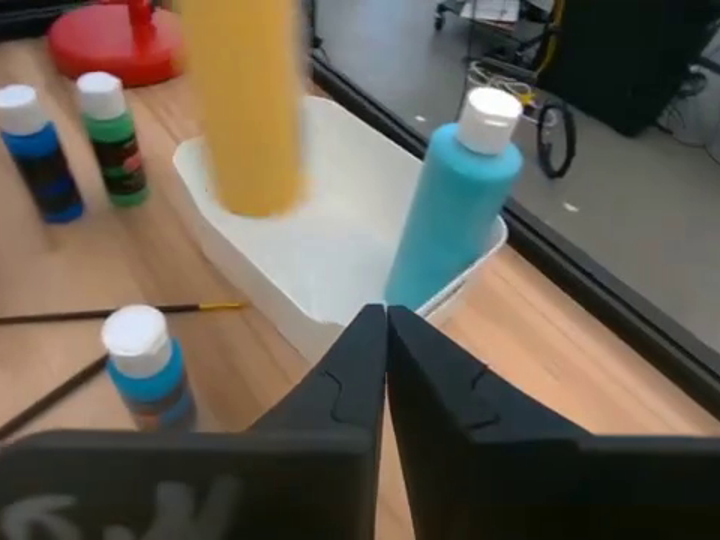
Judging from the image, how far is the surface at (636, 197) from the surface at (701, 260)? (in mm) Digits only. -> 333
Now determine: the surface at (636, 197) or the surface at (411, 27), which is farther from the camera? -> surface at (411, 27)
How far off is the surface at (345, 218) from whoever took this picture? (in mm) Digits only. -> 408
Depth of the surface at (479, 356) from the viewer? (in mm) Digits only. -> 341
Guess how far the surface at (348, 168) is from the lens. (in mm) Digits only. -> 391
